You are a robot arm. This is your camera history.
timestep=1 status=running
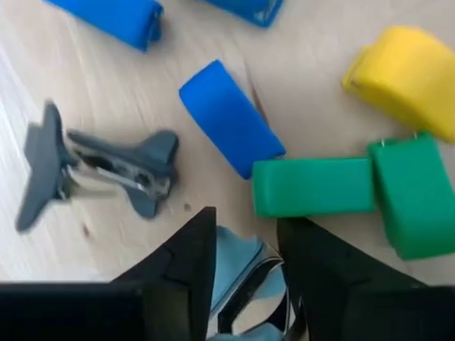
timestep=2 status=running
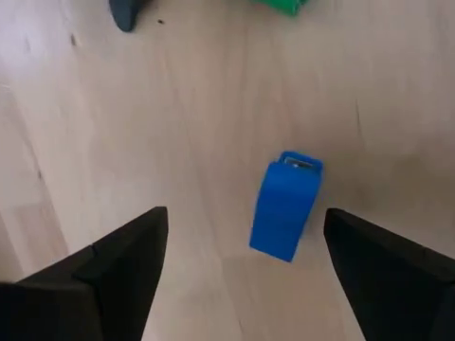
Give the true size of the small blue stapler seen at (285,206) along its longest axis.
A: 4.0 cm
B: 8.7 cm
A
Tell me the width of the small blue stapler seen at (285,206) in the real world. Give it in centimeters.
1.9 cm
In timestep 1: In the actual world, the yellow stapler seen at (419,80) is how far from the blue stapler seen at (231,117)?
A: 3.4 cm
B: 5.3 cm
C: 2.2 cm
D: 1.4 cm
B
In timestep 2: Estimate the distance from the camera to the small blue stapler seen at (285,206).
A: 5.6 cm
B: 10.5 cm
B
